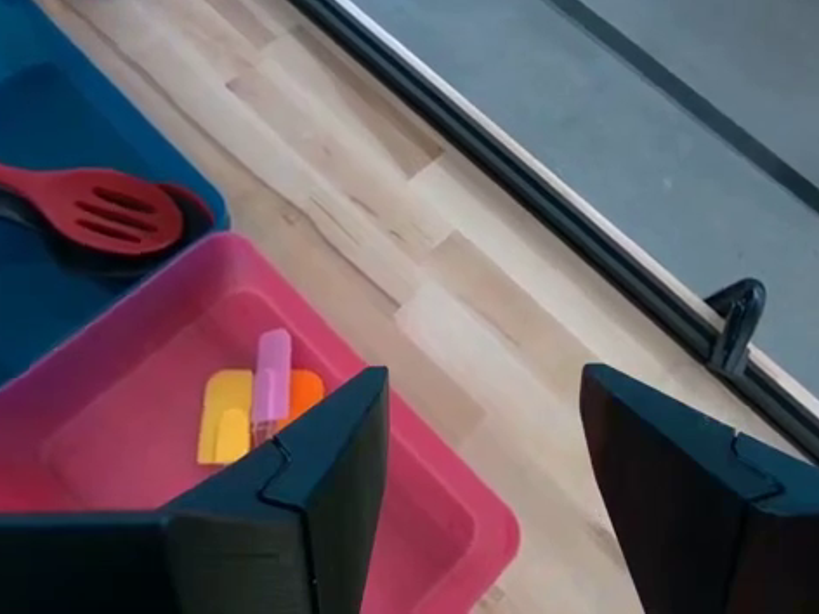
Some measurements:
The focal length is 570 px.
Facing the lens head-on, would the red slotted spoon seen at x=108, y=209 be off to your left or right?
Right

To blur out the red slotted spoon seen at x=108, y=209 for privacy, which half of the image should I blur, right or left?
Left

